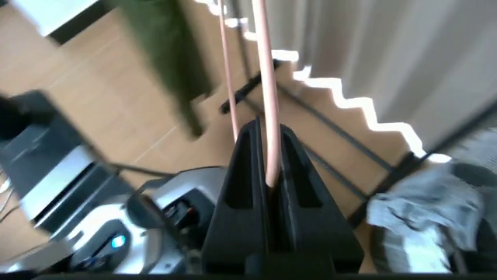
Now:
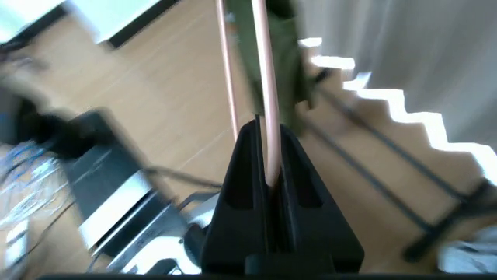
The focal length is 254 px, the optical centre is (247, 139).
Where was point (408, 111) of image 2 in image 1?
[345, 97]
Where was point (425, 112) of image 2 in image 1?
[359, 97]
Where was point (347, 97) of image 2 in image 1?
[296, 86]
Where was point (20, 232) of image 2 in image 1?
out of view
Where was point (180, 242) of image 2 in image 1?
[123, 207]
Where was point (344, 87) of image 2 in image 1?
[294, 77]
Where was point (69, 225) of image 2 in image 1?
[12, 230]
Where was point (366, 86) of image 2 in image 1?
[310, 76]
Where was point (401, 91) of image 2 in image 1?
[339, 80]
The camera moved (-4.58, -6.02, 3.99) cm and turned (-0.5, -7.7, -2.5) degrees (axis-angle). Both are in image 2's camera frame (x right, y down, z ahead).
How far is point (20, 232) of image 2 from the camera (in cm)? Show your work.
Match in image 1: out of view, so can't triangulate
Estimated depth: about 123.3 cm
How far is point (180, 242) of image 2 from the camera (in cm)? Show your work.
Match in image 1: (123, 207)
Lens distortion: small
Corrected for the turn = (123, 207) rotated by (0.5, 7.7, 2.5) degrees = (161, 197)
Shift in y = 197 - 242 = -45 px
Pixels from centre = 197 - 139 = 58 px
Depth = (focal length * move down - pixels from centre * move ahead) / shift = (254 * (-6.02) - 58 * 3.99) / (-45) = (-1529.08 - 231.42) / (-45) = -1760.5 / (-45) = 39.1 cm
